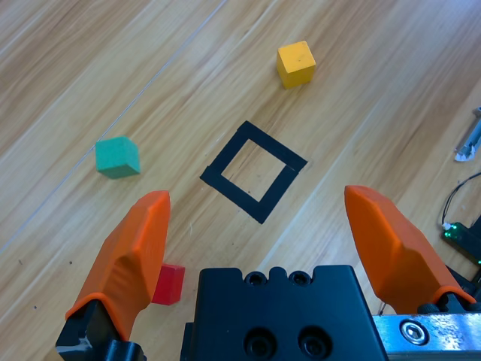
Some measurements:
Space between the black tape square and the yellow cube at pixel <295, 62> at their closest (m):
0.066
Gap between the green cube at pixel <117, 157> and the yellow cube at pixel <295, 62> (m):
0.215
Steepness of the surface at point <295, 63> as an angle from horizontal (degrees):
1
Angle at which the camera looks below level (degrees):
74
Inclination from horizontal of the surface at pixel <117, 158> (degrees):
1
